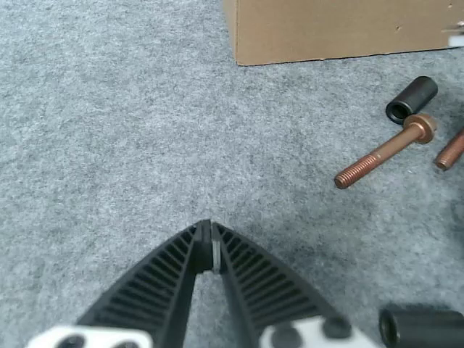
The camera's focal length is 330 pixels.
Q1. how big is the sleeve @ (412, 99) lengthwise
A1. 3.8 cm.

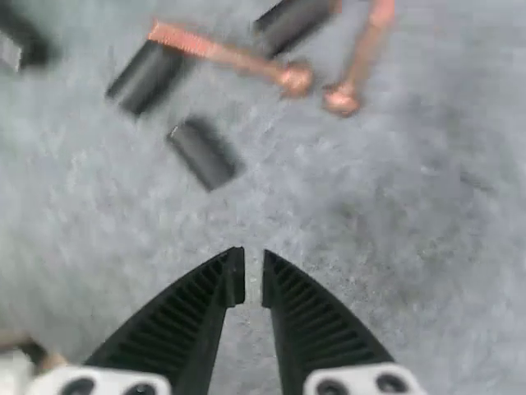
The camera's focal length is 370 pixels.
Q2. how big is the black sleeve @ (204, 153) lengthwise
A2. 3.7 cm.

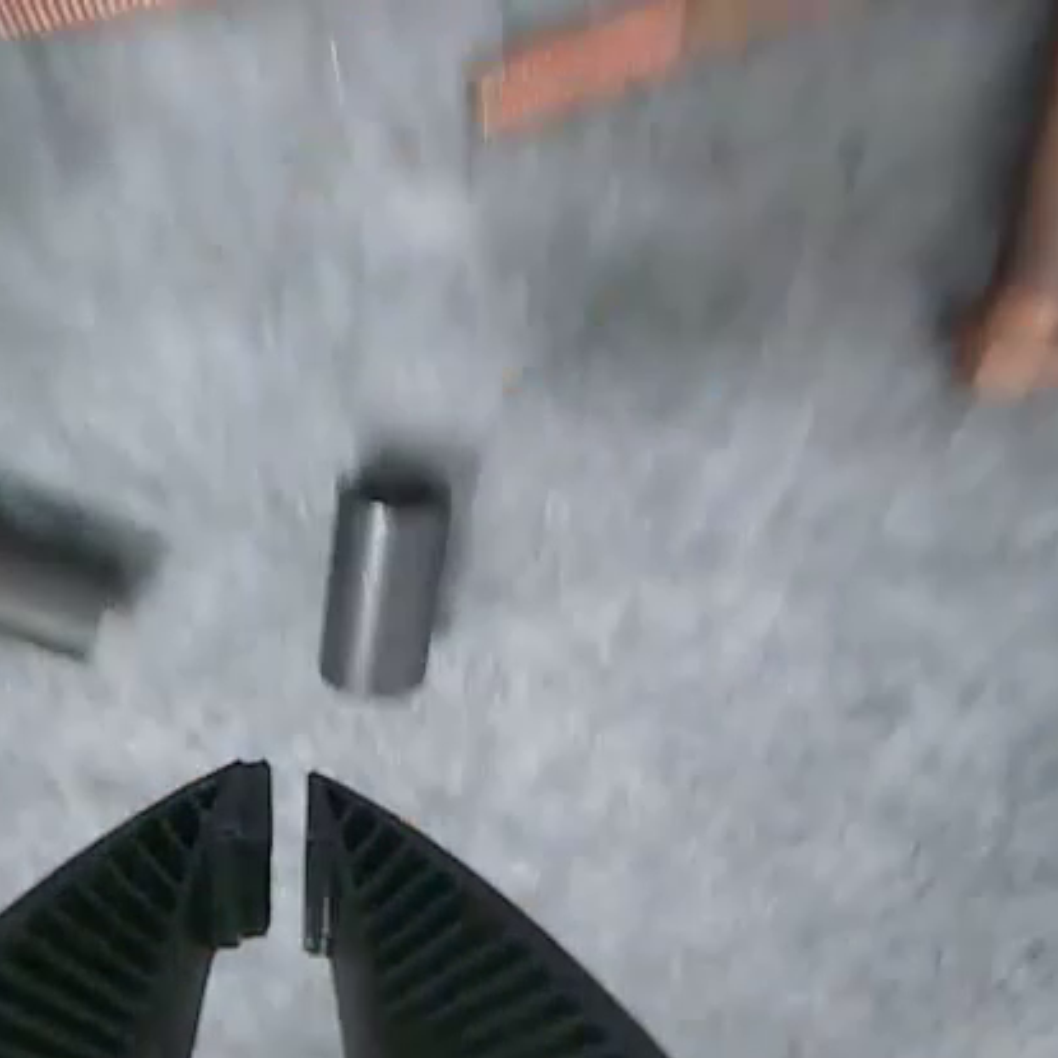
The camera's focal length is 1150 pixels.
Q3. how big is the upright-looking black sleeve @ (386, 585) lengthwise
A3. 4.0 cm.

